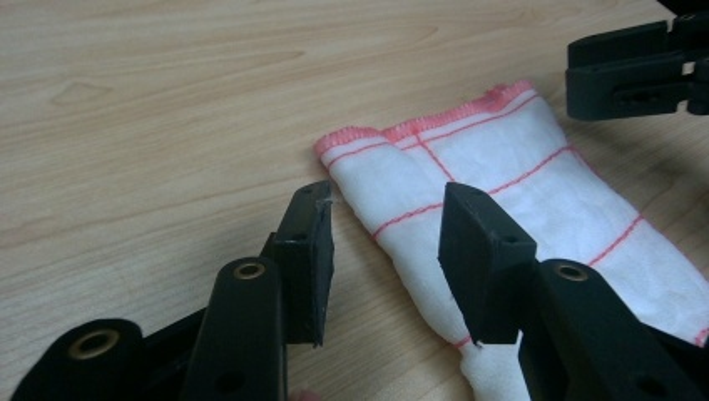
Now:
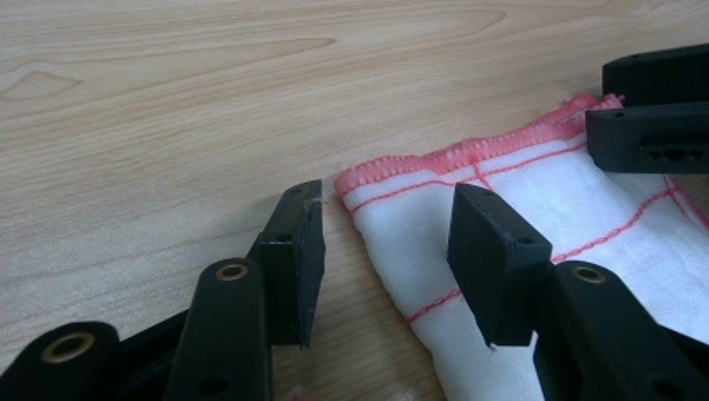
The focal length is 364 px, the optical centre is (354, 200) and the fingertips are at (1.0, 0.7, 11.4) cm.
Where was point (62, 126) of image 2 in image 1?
[102, 120]
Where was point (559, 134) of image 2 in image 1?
[480, 109]
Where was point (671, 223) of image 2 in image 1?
[571, 166]
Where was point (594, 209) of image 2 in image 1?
[508, 160]
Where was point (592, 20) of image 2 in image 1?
[508, 30]
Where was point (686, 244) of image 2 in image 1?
[581, 179]
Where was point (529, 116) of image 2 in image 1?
[457, 101]
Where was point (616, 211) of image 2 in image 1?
[526, 159]
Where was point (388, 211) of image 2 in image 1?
[356, 163]
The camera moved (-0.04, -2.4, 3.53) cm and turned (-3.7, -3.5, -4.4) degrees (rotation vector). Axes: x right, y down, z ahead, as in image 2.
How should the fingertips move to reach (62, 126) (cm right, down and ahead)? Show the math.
Same point in image 1: (102, 120)
Lens distortion: small
Corrected for the turn = (102, 120) rotated by (3.7, 3.5, 4.4) degrees = (137, 81)
Shift in x = 137 - 62 = 75 px
Pixels from centre = 137 - 354 = -217 px
Depth = (focal length * move right - pixels from centre * move ahead) / shift = (364 * (-0.04) - (-217) * 3.53) / 75 = (-14.56 - (-766.01)) / 75 = 751.45 / 75 = 10.0 cm
Right of the camera = (x - centre x) * depth / focal length = (62 - 354) * 10.0 / 364 = -8.0 cm
Down from the camera = (y - centre y) * depth / focal length = (126 - 200) * 10.0 / 364 = -2.0 cm
From the fingertips = (right, down, depth) - fingertips = (-8.0, -2.0, 10.0) - (1.0, 0.7, 11.4) = (-9.0, -2.7, -1.4) cm
Would closing now pinch that exact spot? no
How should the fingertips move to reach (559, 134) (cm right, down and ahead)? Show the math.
Same point in image 1: (480, 109)
Lens distortion: small
Corrected for the turn = (480, 109) rotated by (3.7, 3.5, 4.4) degrees = (516, 92)
Shift in x = 516 - 559 = -43 px
Pixels from centre = 516 - 354 = 162 px
Depth = (focal length * move right - pixels from centre * move ahead) / shift = (364 * (-0.04) - 162 * 3.53) / (-43) = (-14.56 - 571.86) / (-43) = -586.42 / (-43) = 13.6 cm
Right of the camera = (x - centre x) * depth / focal length = (559 - 354) * 13.6 / 364 = 7.7 cm
Down from the camera = (y - centre y) * depth / focal length = (134 - 200) * 13.6 / 364 = -2.5 cm
From the fingertips = (right, down, depth) - fingertips = (7.7, -2.5, 13.6) - (1.0, 0.7, 11.4) = (6.7, -3.2, 2.2) cm
Would closing now pinch that exact spot? no
